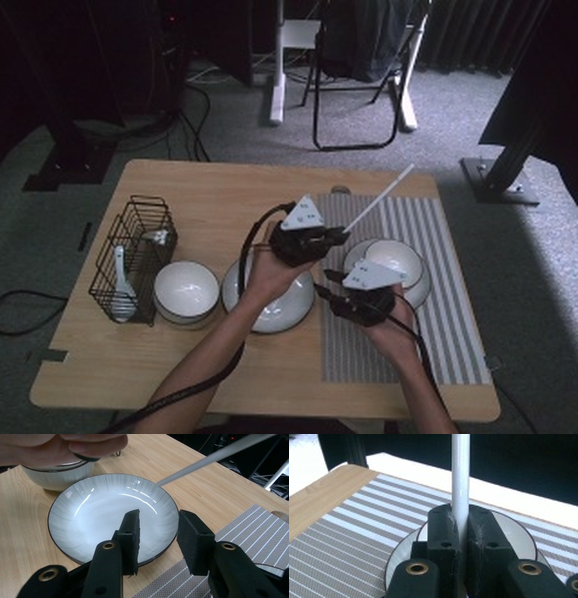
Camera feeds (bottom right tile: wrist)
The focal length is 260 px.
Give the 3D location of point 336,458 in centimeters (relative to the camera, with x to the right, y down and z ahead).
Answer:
(-52.5, -31.0, 143.8)

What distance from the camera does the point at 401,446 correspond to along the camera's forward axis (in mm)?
1499

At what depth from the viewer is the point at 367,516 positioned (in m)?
0.403

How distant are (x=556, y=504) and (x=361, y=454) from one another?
3.427 feet

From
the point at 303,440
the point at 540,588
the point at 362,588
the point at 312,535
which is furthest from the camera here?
the point at 303,440

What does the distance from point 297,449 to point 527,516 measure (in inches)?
80.34

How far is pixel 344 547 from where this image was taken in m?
0.351

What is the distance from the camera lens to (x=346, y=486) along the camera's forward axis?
468mm

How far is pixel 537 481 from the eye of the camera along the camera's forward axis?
122.0 centimetres

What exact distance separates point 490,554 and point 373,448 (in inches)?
60.18

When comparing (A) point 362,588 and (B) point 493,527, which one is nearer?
(B) point 493,527

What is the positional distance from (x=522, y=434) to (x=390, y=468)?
82.8 cm

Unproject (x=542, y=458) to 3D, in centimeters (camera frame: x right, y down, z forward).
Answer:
(47.3, -24.8, 114.8)

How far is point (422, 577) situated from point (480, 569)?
0.063 ft

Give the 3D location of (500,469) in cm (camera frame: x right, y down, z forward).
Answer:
(32.6, -22.3, 127.7)

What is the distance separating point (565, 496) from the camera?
119.5cm

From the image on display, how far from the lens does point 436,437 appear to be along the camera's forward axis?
1344mm

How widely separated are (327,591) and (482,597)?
26.5 centimetres

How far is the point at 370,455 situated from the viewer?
5.034 ft

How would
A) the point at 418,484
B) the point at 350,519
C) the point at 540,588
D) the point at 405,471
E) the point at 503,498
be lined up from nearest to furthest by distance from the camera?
the point at 540,588, the point at 350,519, the point at 418,484, the point at 503,498, the point at 405,471

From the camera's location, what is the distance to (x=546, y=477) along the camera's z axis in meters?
1.183

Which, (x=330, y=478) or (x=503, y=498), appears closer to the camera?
(x=330, y=478)

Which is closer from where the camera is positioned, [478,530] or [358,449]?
[478,530]
